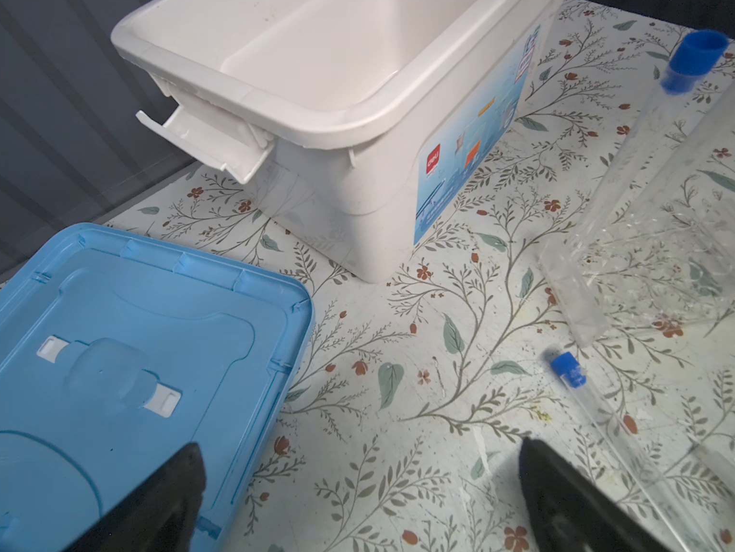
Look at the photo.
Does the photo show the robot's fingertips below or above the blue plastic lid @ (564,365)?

Below.

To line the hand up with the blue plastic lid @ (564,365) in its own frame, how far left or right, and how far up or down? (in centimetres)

Right: 14.2 cm; down: 6.5 cm.

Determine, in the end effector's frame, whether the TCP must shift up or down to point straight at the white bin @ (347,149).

Up.

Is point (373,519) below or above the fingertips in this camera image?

Below.

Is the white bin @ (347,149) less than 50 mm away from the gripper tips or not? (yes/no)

No.

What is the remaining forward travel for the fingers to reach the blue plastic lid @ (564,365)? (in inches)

4.4 in.

